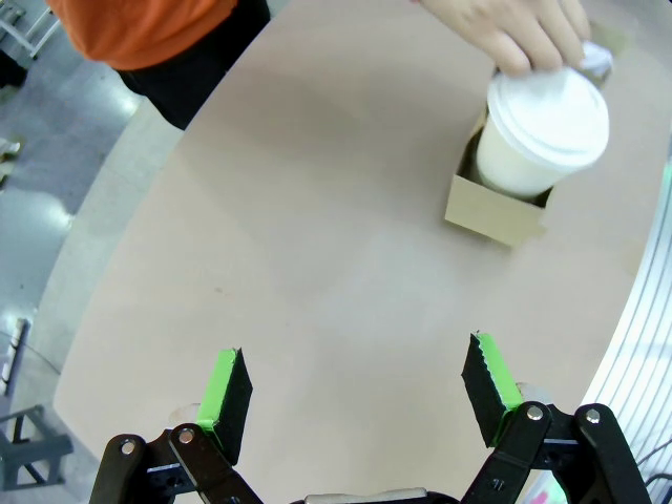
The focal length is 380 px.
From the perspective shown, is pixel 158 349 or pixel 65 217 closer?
pixel 158 349

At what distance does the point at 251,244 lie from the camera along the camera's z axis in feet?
1.44

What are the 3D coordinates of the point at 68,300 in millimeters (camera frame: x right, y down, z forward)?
(-1312, 213, 1543)

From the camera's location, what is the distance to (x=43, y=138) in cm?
181.3

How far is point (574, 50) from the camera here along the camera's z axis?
0.18 meters

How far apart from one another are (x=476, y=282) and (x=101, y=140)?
2.02 meters

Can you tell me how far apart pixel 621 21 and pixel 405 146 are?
47.9 centimetres

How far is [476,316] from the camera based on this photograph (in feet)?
1.27

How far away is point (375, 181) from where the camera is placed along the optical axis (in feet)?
1.41

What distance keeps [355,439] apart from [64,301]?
70.79 inches

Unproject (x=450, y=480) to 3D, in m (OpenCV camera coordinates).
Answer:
(0.127, 0.246, 0.358)

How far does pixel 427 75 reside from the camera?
444 millimetres

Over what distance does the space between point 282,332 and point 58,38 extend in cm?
316.6

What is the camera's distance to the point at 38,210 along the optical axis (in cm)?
170.4

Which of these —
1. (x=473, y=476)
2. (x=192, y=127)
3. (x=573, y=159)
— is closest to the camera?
(x=573, y=159)

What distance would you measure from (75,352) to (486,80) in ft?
2.25

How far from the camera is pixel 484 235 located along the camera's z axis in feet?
1.31

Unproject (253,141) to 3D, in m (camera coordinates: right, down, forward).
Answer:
(-0.105, -0.149, 0.464)

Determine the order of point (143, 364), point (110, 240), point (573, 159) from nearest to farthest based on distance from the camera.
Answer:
point (573, 159), point (143, 364), point (110, 240)

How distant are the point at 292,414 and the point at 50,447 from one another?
178.8 cm

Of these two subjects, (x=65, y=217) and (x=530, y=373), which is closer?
(x=530, y=373)

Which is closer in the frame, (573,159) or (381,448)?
(573,159)

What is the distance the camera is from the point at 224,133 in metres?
0.47
